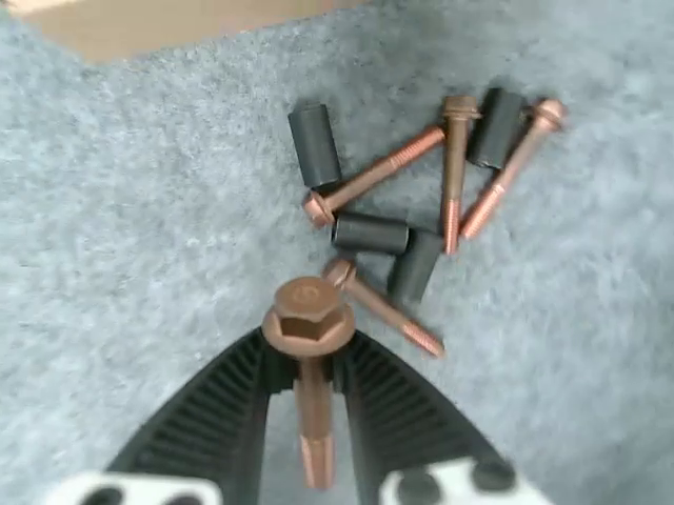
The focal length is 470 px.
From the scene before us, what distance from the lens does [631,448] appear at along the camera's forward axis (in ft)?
0.894

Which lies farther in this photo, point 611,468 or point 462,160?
point 611,468

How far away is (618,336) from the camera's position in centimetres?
26.0

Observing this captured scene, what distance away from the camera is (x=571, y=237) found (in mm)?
247

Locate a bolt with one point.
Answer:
(308, 314)

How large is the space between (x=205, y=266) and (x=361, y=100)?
10.9 cm

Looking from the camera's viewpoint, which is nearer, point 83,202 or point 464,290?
point 83,202

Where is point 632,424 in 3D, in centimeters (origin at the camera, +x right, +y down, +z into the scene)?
(16.8, 9.7, 27.0)

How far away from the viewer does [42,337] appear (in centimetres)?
23.0

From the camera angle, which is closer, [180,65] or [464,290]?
[180,65]

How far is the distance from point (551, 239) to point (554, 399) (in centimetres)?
9.0

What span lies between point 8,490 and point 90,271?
125mm

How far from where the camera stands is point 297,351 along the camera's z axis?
0.372 feet

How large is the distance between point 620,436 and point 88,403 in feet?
0.946

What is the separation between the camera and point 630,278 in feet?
0.835

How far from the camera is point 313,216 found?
217 millimetres

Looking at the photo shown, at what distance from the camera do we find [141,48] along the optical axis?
0.659ft

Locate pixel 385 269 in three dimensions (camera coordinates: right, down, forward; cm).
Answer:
(2.6, 0.8, 24.1)
